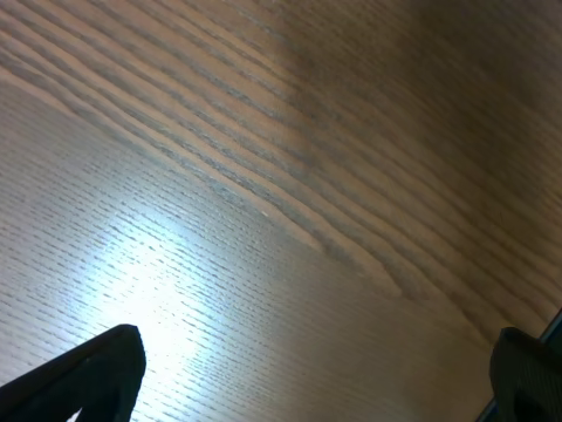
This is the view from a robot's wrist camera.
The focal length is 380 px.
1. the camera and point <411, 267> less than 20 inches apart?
yep
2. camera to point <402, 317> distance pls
9.7 inches
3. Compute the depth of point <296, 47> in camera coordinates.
8.1 inches
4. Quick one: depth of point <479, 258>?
9.4 inches
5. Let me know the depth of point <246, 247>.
9.1 inches
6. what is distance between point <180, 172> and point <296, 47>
3.7 inches
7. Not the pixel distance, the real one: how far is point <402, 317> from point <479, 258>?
2.5 inches
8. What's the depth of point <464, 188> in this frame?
9.0 inches
